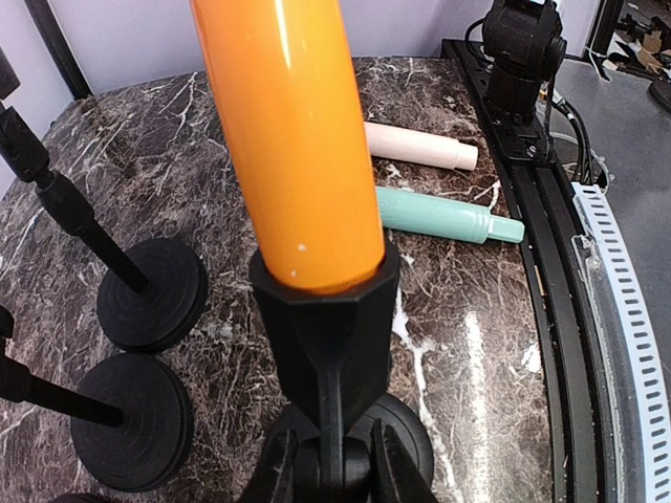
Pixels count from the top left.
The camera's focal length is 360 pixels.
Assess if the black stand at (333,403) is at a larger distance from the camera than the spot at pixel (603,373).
no
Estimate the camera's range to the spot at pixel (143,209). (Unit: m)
0.351 meters.
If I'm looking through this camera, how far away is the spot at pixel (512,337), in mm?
Estimated at 245 millimeters.
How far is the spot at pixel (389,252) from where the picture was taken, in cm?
It's roughly 9.2 centimeters from the lens.
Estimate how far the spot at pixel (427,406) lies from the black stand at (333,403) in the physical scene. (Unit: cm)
I get 17.7 centimeters.
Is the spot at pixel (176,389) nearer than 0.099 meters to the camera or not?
no
